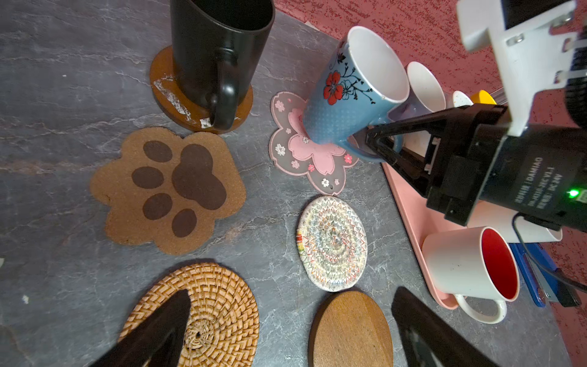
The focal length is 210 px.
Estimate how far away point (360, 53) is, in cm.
22.0
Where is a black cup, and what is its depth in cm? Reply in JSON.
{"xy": [219, 29], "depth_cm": 14.9}
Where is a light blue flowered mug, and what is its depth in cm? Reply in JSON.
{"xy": [363, 84], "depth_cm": 17.6}
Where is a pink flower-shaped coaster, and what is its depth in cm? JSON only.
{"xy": [298, 156], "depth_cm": 27.5}
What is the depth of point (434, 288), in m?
0.298
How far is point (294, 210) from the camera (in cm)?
25.2
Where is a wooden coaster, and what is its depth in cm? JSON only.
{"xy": [186, 113], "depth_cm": 21.7}
